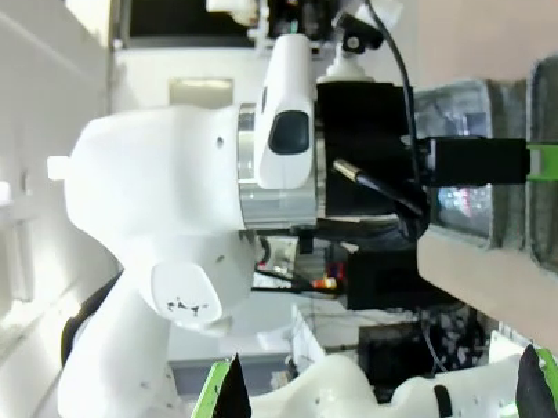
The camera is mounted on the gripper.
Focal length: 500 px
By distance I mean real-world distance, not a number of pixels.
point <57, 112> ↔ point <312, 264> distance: 2.59 metres
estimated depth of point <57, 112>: 3.77 metres
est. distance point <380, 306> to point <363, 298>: 0.08 metres
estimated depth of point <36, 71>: 3.30 metres
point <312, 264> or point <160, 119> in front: Point <160, 119>
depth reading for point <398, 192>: 0.30 metres
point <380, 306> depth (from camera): 1.95 metres
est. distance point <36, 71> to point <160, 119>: 3.55 metres
